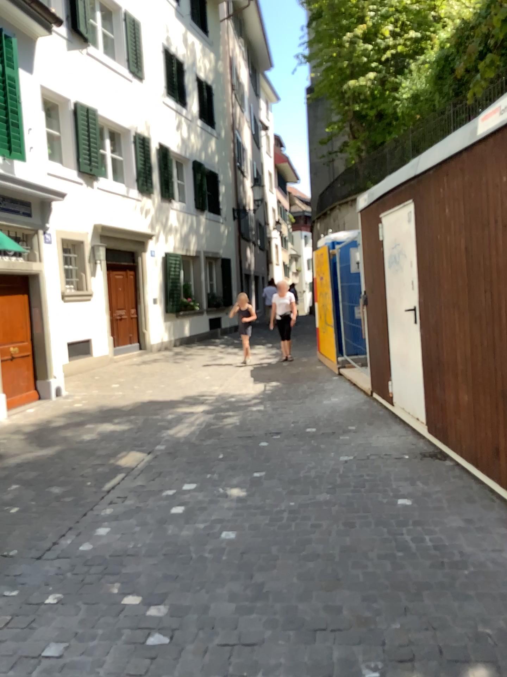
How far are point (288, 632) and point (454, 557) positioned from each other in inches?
41.5

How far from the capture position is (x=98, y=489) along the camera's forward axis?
14.7 feet

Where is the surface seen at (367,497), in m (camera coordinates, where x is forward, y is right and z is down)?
(3.87, 0.79, 1.12)

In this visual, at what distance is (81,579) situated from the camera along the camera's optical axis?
3080 mm

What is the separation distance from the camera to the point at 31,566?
129 inches

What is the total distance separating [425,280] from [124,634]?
3429 mm

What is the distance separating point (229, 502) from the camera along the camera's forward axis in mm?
3982

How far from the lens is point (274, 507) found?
3816 mm

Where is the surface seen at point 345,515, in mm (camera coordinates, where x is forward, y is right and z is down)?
(3590, 593, 1161)

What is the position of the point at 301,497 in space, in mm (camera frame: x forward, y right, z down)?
(3971, 334, 1152)

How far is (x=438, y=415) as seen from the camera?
4.55 meters

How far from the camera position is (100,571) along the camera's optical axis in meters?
3.15

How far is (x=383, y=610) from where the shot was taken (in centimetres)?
255

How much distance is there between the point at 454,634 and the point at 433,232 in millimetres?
2934

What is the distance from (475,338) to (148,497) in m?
2.65

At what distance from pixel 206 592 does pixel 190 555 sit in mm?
429

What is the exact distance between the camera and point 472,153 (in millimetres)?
3529
